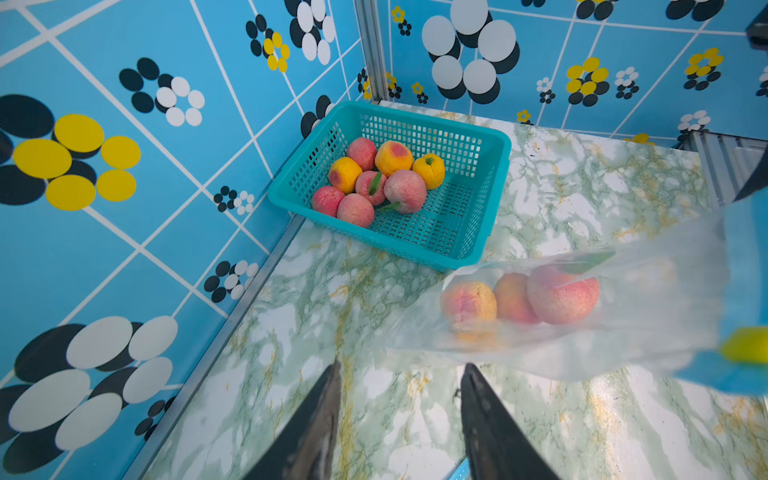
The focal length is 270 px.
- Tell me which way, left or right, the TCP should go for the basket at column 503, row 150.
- Right.
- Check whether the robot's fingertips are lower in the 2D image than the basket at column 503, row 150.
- Yes.
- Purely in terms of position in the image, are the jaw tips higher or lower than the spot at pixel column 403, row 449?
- Higher.
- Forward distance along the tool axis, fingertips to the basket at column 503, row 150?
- 0.391m.
